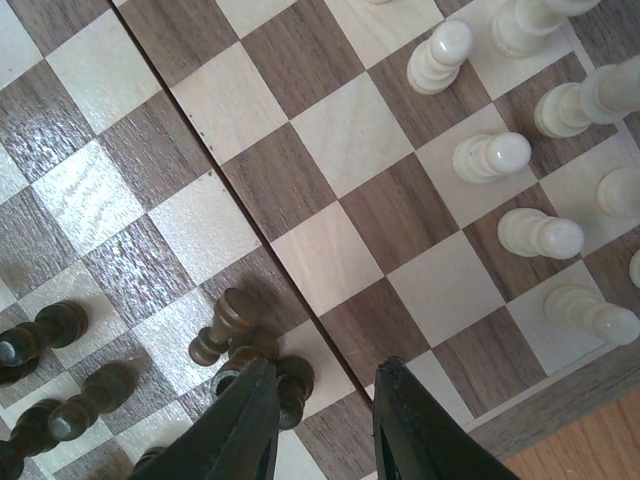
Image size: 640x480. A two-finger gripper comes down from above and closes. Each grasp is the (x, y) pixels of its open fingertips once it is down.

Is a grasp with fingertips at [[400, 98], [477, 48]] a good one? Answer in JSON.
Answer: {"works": true}

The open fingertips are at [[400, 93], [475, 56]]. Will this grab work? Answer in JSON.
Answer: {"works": true}

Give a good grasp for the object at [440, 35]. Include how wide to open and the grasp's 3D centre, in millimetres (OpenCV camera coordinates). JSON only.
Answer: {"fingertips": [[386, 94], [480, 36]], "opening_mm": 33, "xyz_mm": [35, -54, 120]}

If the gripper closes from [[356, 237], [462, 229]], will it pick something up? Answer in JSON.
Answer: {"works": false, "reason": "misses"}

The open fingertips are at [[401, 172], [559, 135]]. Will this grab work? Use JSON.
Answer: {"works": false, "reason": "blocked"}

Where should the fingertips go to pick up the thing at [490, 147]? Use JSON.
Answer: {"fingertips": [[427, 160], [535, 155]]}

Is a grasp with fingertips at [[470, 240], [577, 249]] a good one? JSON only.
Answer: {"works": true}

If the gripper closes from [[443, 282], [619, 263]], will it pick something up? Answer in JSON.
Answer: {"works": false, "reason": "slips"}

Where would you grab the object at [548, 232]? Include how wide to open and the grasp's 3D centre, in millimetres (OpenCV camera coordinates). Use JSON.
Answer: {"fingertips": [[444, 268], [613, 194]], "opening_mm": 58, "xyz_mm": [66, -2, 125]}

